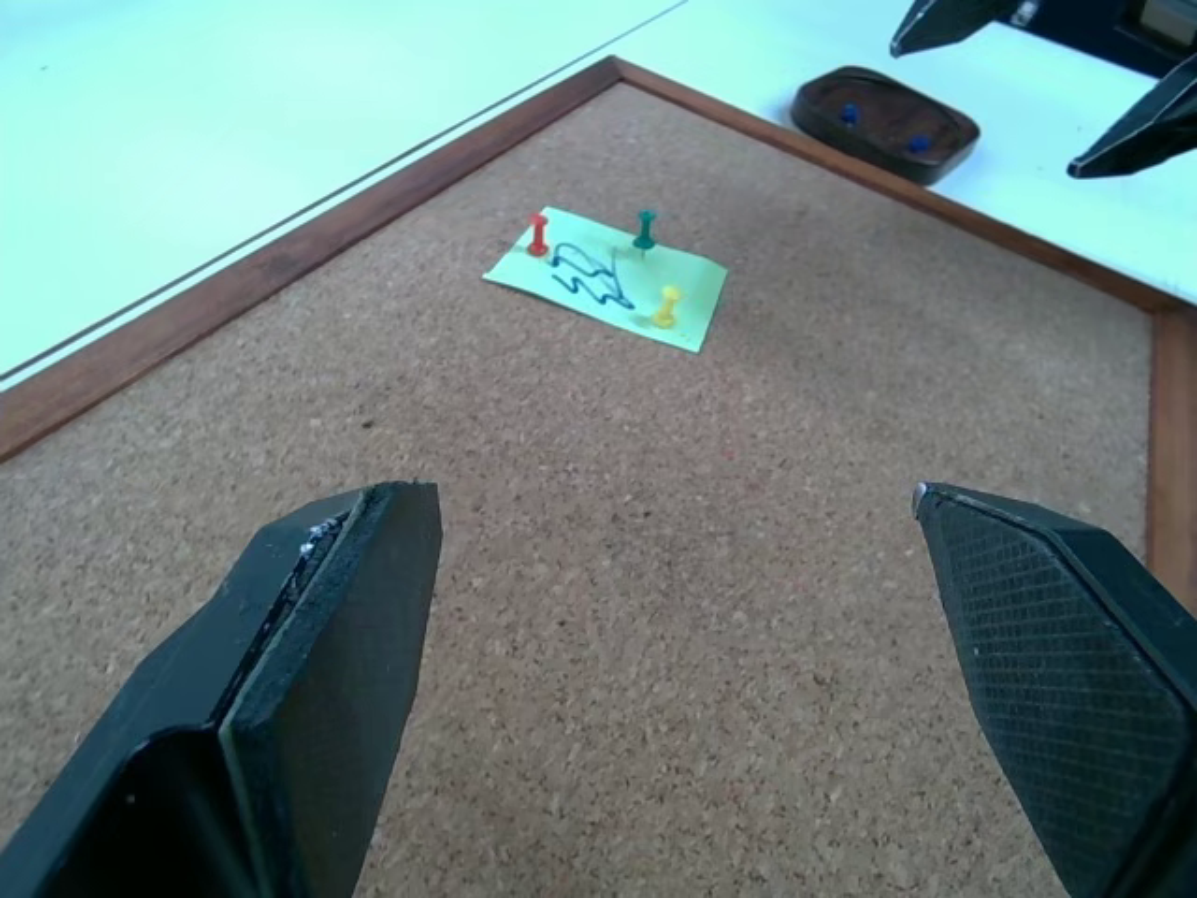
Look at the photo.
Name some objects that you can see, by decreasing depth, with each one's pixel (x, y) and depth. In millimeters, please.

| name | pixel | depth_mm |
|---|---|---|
| dark wooden tray | [866, 115] | 400 |
| yellow paper note | [590, 268] | 263 |
| yellow push pin | [664, 317] | 251 |
| cork board | [689, 635] | 175 |

